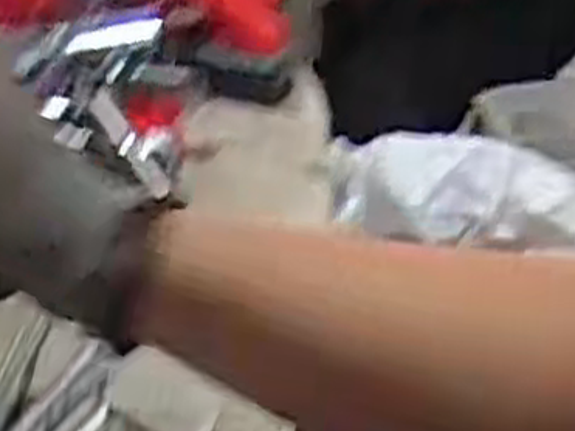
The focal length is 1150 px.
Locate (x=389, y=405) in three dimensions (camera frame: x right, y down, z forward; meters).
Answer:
(0.039, 0.072, 0.434)

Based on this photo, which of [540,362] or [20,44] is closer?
[540,362]

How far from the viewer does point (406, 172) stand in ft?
3.43

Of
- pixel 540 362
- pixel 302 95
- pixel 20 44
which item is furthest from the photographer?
pixel 302 95

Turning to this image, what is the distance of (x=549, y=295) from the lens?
419mm

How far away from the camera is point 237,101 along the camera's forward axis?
84.8 cm

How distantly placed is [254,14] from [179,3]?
6.7 centimetres

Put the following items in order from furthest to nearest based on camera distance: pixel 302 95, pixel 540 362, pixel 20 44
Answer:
pixel 302 95 > pixel 20 44 > pixel 540 362

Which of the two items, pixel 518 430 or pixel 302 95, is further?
pixel 302 95

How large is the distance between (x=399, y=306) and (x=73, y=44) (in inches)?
17.96

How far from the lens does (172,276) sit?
1.399 feet

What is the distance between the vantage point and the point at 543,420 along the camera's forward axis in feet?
1.39

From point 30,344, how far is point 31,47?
25.6 cm

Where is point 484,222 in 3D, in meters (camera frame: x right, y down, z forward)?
(0.185, 0.007, 1.093)

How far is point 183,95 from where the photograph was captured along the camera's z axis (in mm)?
801

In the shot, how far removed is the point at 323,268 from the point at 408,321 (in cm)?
3.7

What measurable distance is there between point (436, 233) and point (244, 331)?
26.45 inches

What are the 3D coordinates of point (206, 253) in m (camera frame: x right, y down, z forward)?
(-0.030, 0.014, 0.430)

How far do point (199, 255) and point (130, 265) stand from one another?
2.6cm

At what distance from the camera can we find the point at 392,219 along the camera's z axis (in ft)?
3.46

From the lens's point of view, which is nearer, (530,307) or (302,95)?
(530,307)

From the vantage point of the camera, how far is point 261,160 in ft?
2.69

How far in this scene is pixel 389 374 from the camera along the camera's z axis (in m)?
0.43
